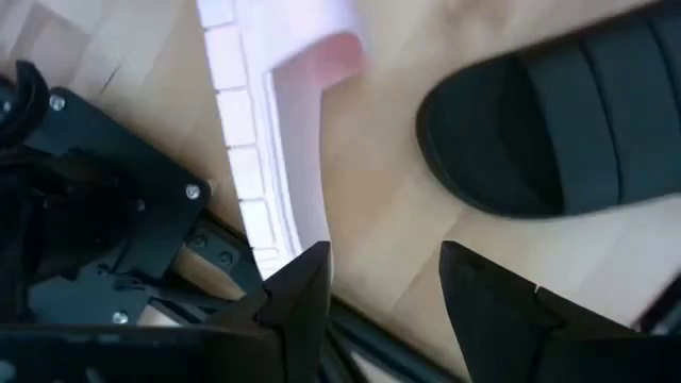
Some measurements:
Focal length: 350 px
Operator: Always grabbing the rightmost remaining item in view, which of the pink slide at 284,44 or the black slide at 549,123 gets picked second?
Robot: The pink slide.
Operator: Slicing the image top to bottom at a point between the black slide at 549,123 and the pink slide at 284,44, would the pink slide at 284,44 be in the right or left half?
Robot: Left.
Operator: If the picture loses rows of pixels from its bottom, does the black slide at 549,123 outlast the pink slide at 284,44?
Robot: No.
